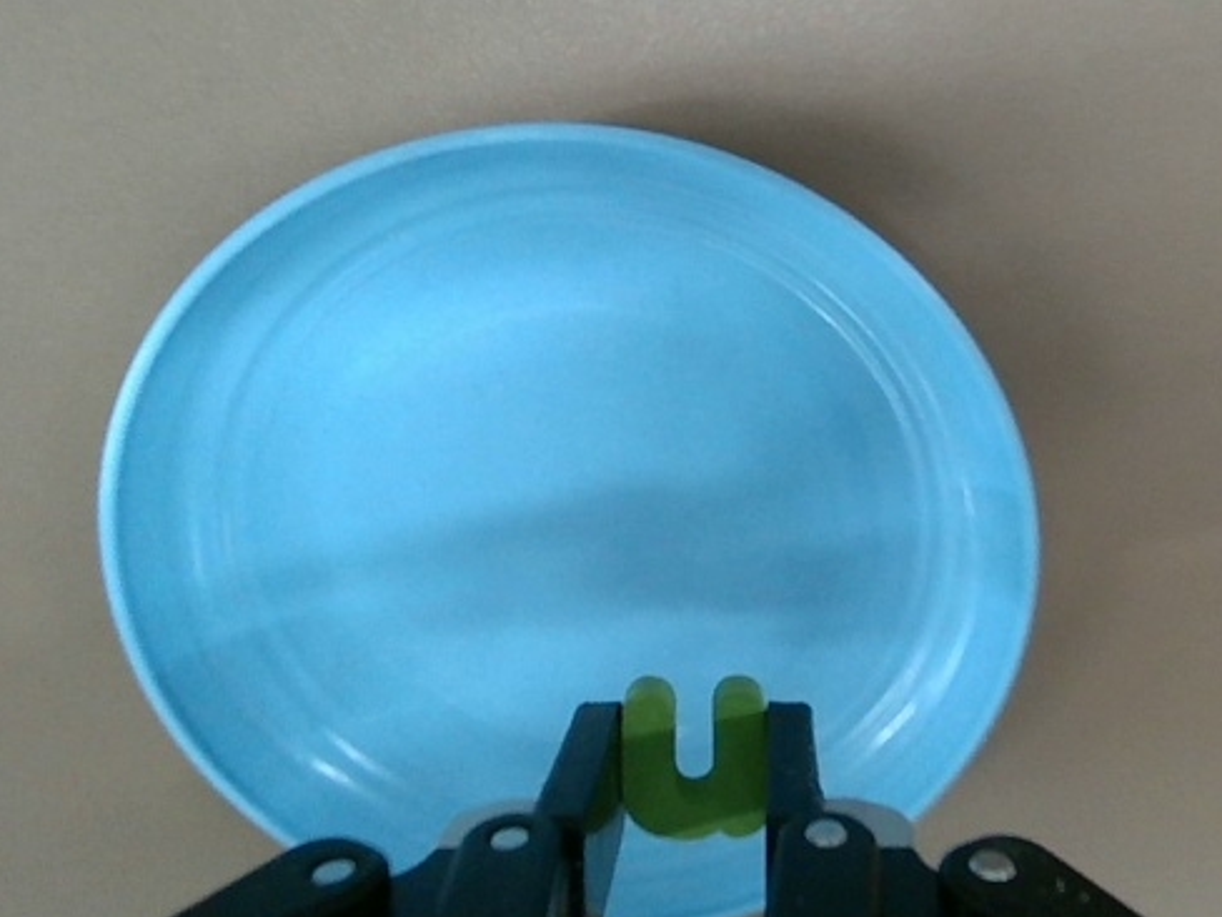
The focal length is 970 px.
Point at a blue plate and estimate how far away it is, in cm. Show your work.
Position in the image: (534, 417)
Edge pixels: (102, 532), (1016, 438)
Size in the image = √((1016 - 102)² + (532 - 438)²) = 919 px
Physical size ≈ 18.8 cm
Distance = focal length · physical size / size in the image = 970 · 18.8 / 919 = 19.8 cm
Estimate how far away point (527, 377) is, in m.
0.211
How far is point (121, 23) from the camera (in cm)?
18.8
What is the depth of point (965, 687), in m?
0.224
